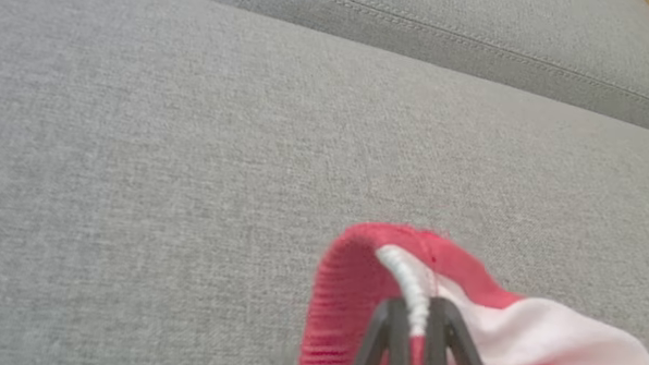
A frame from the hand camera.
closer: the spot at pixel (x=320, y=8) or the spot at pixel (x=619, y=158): the spot at pixel (x=619, y=158)
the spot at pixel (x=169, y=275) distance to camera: 148 mm
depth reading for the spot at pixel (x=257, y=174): 186 mm
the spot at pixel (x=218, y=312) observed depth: 143 mm
